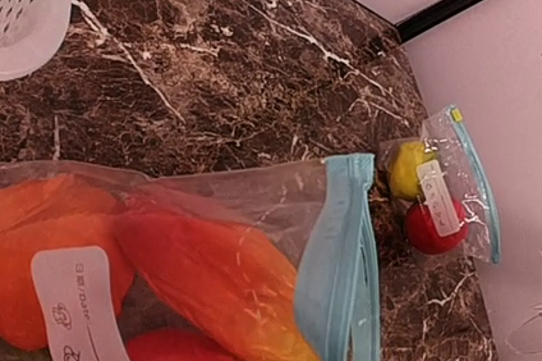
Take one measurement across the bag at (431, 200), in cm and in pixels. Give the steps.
Real size ≈ 11.5 cm
Opposite edges: (400, 213), (487, 179)
Size in pixels = sqrt((487 - 400)^2 + (213 - 179)^2) = 93 px
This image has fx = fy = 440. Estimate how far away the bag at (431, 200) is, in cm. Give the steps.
Distance = focal length * real size / size in pixels = 440 * 11.5 / 93 = 54.4 cm
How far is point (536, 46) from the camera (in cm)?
72.6
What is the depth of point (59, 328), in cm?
12.9
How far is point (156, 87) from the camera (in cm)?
31.9
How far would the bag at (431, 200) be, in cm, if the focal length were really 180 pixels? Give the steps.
Distance = focal length * real size / size in pixels = 180 * 11.5 / 93 = 22.3 cm
